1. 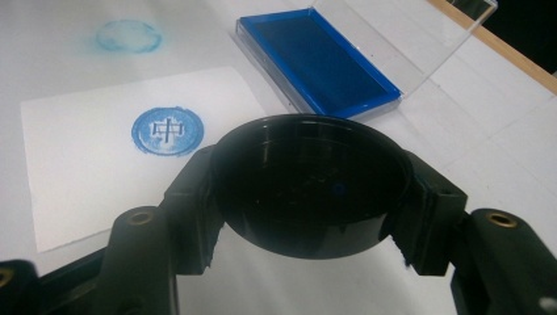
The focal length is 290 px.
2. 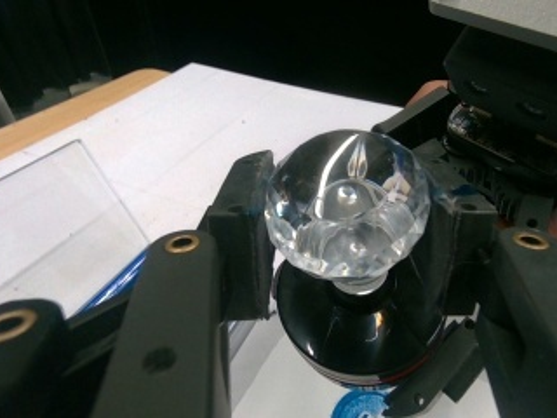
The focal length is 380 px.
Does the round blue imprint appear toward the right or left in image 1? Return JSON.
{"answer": "left"}
